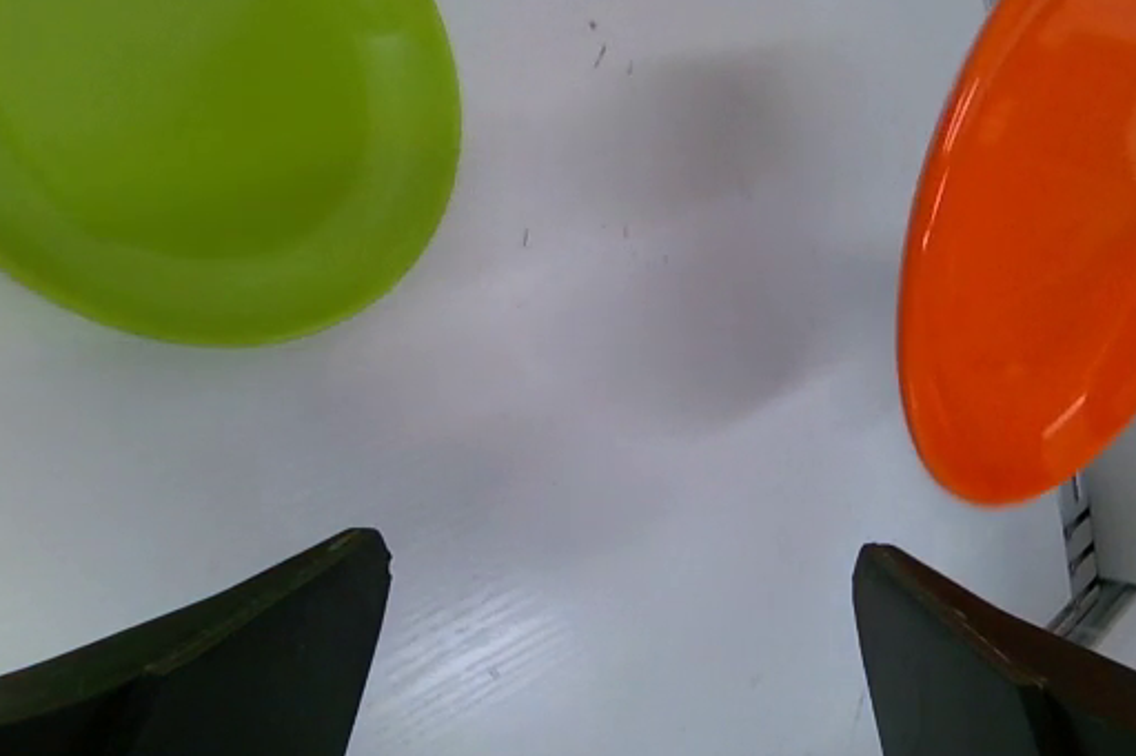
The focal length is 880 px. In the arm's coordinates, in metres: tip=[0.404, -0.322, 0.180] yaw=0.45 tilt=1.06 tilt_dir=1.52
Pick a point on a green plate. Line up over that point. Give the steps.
Green plate: pixel (187, 118)
Going straight down, the gripper lands at: (301, 507)
Error right in the image ~ -0.035 m
Error up in the image ~ 0.110 m
Image right, in the arm's axes = (cos(yaw), sin(yaw)) = (cos(0.45), sin(0.45)) = (0.900, 0.435)
Image up, in the arm's axes = (-sin(yaw), cos(yaw)) = (-0.435, 0.900)
Move = error right * image right + error up * image up = -0.035 * (0.900, 0.435) + 0.110 * (-0.435, 0.900) = (-0.079, 0.084) m
Goal = tip + move = (0.404, -0.322) + (-0.079, 0.084) = (0.325, -0.238) m
Length of the move = sqrt((-0.079)**2 + 0.084**2) = 0.115 m
Lined up before the move (within 0.02 m)? 0.115 >= 0.02, so no
